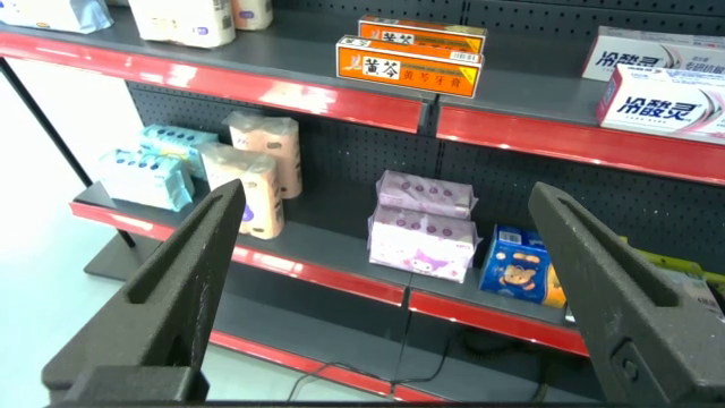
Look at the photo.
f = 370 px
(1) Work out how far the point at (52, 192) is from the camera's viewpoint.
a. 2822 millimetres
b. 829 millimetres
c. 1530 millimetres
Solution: c
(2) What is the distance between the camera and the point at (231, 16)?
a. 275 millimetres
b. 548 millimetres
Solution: b
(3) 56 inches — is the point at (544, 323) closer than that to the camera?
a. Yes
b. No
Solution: a
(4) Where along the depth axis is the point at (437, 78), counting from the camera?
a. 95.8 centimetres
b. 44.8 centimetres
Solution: b
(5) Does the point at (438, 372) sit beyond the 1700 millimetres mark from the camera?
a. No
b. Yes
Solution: a
